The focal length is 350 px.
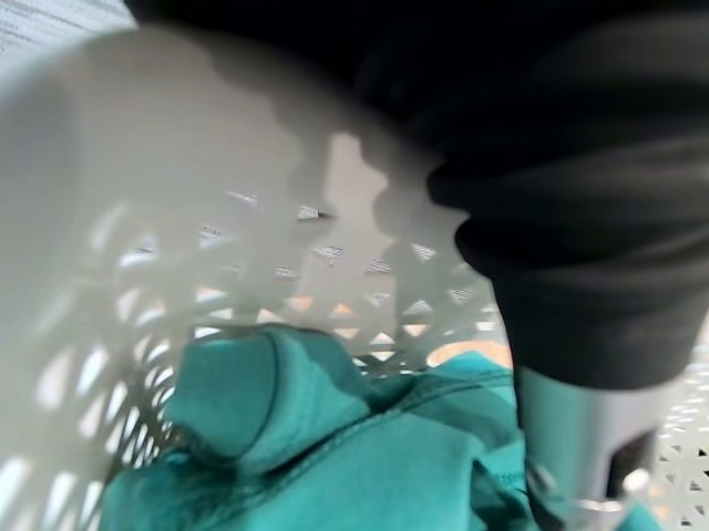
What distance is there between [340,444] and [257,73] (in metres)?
0.09

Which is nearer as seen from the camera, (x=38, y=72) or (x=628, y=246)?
(x=628, y=246)

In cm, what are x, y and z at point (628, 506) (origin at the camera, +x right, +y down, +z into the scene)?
(5.4, 4.5, 7.0)

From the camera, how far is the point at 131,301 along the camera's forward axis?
9.6 centimetres

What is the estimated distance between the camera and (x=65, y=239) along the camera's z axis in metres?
0.08

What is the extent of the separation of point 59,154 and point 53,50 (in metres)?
0.03

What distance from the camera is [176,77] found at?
0.07 meters

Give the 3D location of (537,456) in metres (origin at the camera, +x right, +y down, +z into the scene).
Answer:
(0.037, 0.036, 0.072)

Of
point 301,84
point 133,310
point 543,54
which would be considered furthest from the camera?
point 133,310

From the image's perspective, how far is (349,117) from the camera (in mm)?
73

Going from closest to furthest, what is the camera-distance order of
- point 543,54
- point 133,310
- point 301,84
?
point 543,54
point 301,84
point 133,310

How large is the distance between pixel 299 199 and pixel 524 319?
5.9 cm

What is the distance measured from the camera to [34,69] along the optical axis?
77 mm

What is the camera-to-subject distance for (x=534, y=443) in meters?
0.07

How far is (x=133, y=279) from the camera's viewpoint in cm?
9.2

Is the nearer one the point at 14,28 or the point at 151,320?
the point at 14,28

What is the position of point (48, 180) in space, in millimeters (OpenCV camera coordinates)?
(-66, -22, 73)

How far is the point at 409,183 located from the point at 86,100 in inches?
2.86

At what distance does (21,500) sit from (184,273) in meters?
0.10

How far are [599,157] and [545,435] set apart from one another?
0.05 m

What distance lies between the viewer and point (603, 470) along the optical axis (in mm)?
65

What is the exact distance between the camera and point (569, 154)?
4.4 centimetres

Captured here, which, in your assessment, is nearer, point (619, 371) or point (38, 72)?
point (619, 371)
